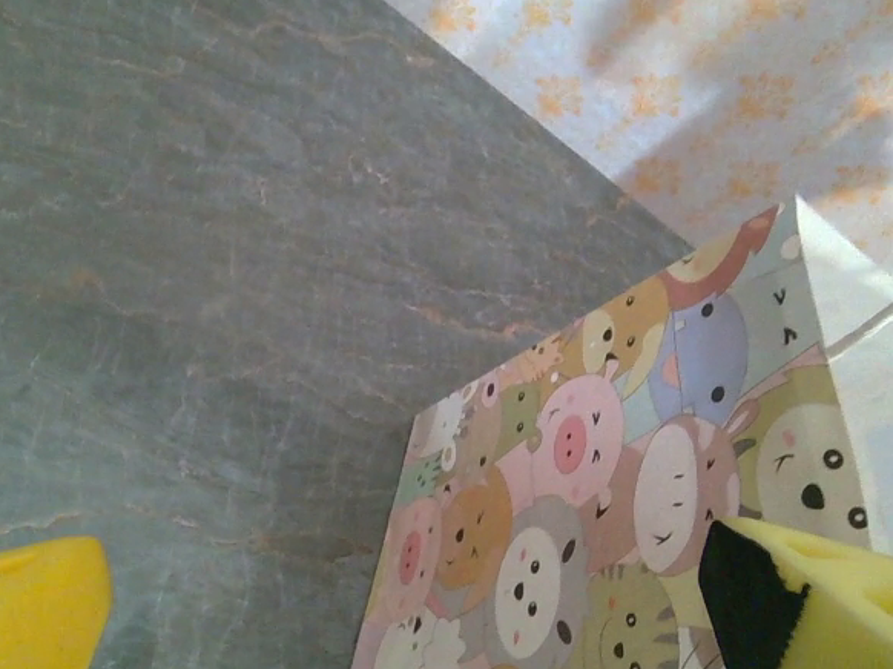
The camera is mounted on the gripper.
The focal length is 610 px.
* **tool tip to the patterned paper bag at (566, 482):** 174 mm
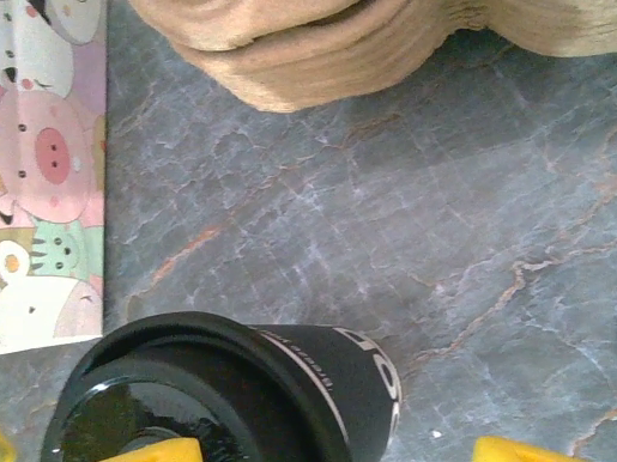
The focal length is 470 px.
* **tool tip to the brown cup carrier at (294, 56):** 121 mm
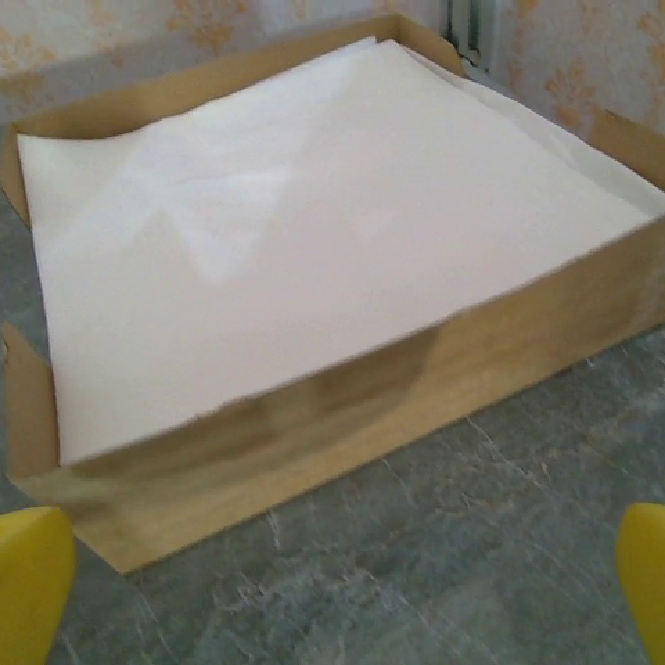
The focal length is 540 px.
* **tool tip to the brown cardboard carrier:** 68 mm
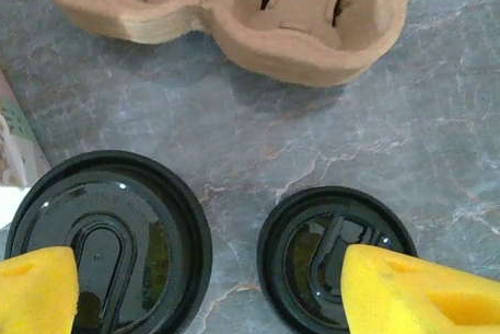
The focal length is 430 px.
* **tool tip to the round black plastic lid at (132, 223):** 87 mm
